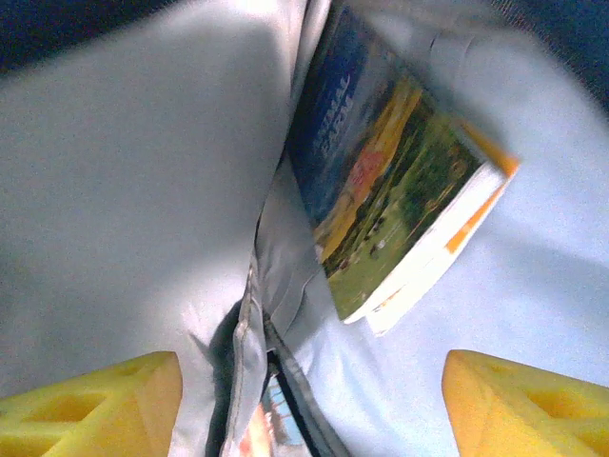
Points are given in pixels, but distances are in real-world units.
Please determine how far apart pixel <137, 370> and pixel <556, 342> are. 17.3 centimetres
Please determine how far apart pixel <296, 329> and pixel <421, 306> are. 14.2 centimetres
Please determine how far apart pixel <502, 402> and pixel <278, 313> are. 29.1 centimetres
